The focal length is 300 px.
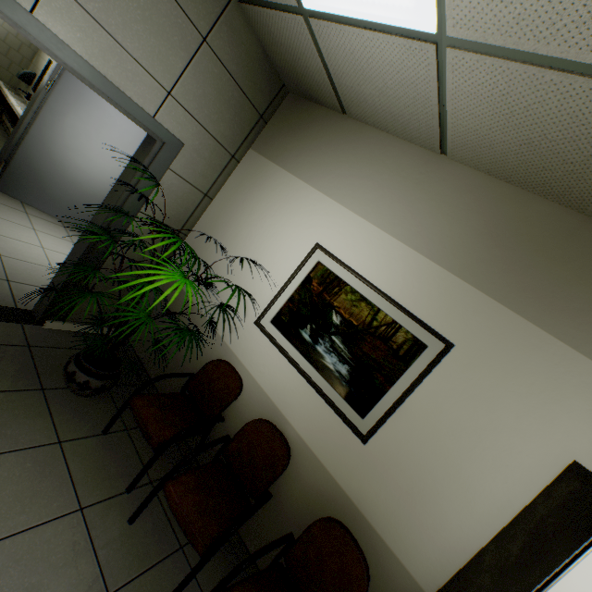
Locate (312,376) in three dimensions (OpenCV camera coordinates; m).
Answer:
(0.13, 0.62, 2.29)

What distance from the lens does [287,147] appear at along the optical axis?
2918 millimetres

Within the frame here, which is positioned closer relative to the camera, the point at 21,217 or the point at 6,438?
the point at 6,438

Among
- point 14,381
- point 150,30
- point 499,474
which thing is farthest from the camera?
point 14,381

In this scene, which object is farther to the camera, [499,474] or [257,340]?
[257,340]

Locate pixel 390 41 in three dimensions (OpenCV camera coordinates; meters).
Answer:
(0.52, -1.40, 1.63)

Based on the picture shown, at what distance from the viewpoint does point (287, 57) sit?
2.51 metres

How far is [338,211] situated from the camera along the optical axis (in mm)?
2508

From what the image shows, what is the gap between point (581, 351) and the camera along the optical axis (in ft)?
5.36

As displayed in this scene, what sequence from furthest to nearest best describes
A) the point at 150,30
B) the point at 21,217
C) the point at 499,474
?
the point at 21,217
the point at 150,30
the point at 499,474

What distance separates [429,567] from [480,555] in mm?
345

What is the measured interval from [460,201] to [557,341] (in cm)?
106

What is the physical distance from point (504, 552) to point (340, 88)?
121 inches

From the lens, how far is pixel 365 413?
2.06 meters

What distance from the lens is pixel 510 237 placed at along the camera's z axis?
190 cm

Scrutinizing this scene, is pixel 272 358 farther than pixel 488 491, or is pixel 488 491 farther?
pixel 272 358

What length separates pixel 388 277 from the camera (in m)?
2.20

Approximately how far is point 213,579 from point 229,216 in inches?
116

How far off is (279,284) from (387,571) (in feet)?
6.83

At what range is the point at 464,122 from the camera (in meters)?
1.77

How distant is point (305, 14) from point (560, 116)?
1629mm

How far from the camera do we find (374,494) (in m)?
1.94

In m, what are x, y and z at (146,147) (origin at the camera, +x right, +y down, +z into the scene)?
(-1.30, -1.30, 2.58)
